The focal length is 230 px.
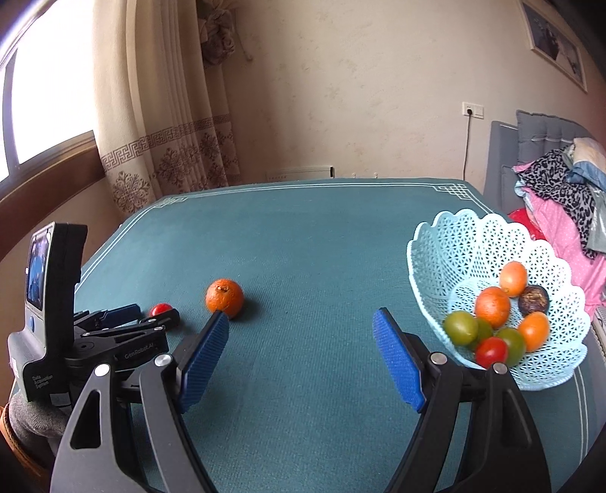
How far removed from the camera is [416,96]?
1033 mm

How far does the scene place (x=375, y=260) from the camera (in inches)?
10.41

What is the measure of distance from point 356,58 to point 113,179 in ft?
4.32

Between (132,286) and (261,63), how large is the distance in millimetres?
1368

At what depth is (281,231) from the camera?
0.34 meters

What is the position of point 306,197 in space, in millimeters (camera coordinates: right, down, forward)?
(11, -97, 421)

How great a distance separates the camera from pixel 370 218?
0.34 metres

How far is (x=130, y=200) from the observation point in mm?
560

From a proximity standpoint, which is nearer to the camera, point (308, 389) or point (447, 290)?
point (308, 389)

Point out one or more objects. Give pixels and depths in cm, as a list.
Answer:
- basket [447,243]: 22.1 cm

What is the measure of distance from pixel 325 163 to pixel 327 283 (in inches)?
49.85

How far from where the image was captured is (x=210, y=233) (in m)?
0.35

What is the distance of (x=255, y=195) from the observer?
0.46 metres

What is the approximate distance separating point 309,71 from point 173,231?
1222 mm

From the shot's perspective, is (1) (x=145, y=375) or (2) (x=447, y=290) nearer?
(1) (x=145, y=375)

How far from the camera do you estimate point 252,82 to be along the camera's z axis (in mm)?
1099

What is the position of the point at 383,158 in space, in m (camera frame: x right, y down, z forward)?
(0.511, -0.566, 1.297)

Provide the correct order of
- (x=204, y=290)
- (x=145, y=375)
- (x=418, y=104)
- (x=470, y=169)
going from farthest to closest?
(x=470, y=169) → (x=418, y=104) → (x=204, y=290) → (x=145, y=375)
